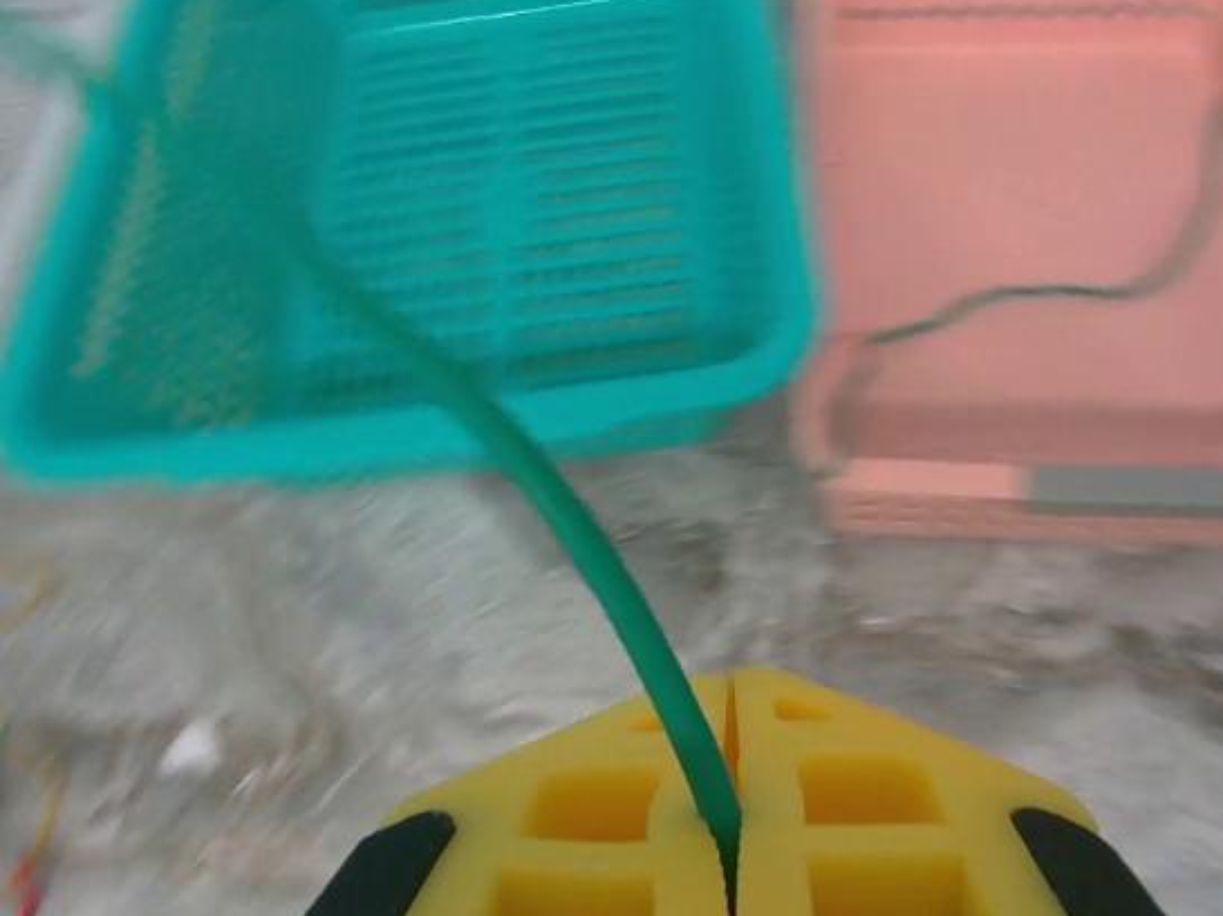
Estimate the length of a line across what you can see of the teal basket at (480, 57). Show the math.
Actual size ≈ 26.2 cm
Edges: (75, 164), (796, 164)
Apparent size = 796 - 75 = 721 px
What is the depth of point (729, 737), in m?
0.076
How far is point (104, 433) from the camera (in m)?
0.293
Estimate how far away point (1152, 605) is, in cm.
31.3
